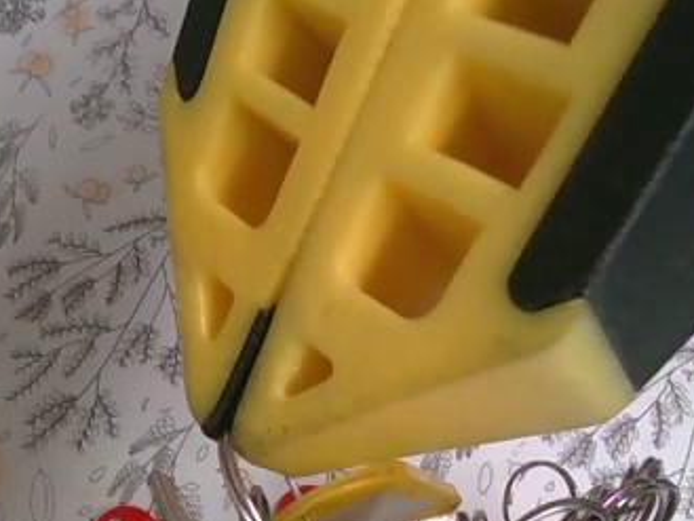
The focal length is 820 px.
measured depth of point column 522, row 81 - 7 centimeters
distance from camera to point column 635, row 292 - 7 centimeters
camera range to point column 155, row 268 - 31 centimeters
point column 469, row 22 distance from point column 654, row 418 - 26 centimeters
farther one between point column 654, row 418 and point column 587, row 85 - point column 654, row 418
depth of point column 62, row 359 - 29 centimeters
